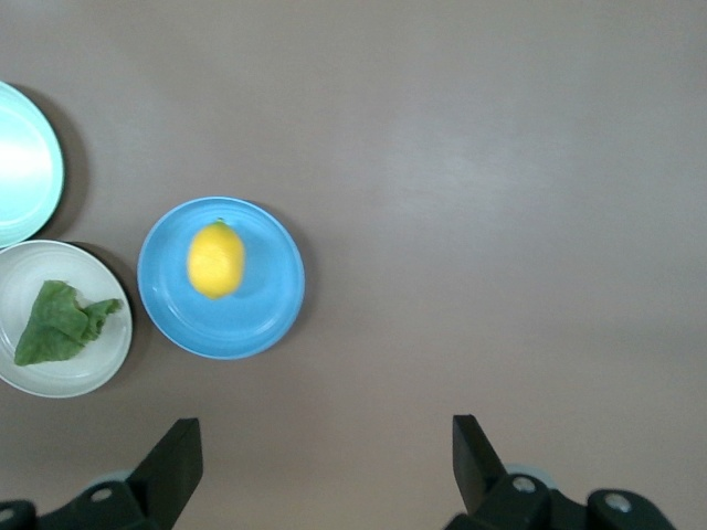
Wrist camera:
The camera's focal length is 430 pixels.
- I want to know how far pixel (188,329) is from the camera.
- 53.1 cm.
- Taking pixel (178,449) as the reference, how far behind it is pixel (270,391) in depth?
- 42.8 cm.
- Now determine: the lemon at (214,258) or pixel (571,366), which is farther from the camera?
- Pixel (571,366).
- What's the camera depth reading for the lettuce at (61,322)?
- 52.5 cm.
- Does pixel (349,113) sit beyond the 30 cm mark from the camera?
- Yes.
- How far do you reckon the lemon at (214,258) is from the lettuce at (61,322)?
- 23.3 cm.
